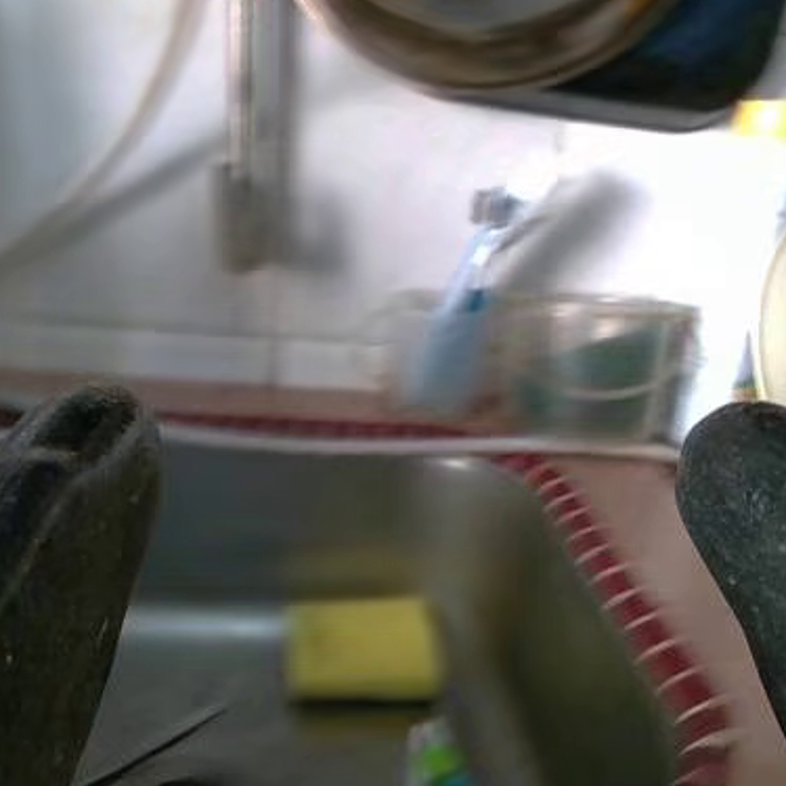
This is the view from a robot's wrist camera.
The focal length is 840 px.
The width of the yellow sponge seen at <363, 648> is 6.5 centimetres.
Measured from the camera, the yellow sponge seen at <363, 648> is 54.1 centimetres away.
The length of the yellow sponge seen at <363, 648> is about 9.6 centimetres.
